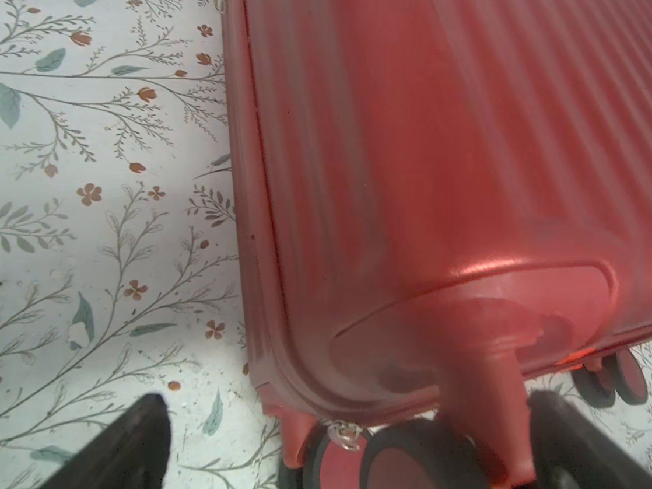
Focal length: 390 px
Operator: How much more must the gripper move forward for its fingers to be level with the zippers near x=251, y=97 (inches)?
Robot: Close to 6.1 inches.
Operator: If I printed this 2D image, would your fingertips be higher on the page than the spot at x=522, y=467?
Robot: Yes.
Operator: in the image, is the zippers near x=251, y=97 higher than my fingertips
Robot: Yes.
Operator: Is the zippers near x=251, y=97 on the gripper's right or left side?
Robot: Left for the zippers near x=251, y=97.
